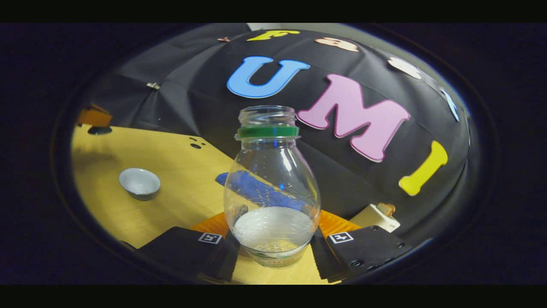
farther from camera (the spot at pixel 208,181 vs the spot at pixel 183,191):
The spot at pixel 208,181.
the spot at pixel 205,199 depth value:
261mm.
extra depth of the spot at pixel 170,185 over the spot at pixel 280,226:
154mm.
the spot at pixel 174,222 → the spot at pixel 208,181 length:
184mm.
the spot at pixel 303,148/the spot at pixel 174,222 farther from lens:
The spot at pixel 303,148.
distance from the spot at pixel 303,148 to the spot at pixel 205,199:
368mm.
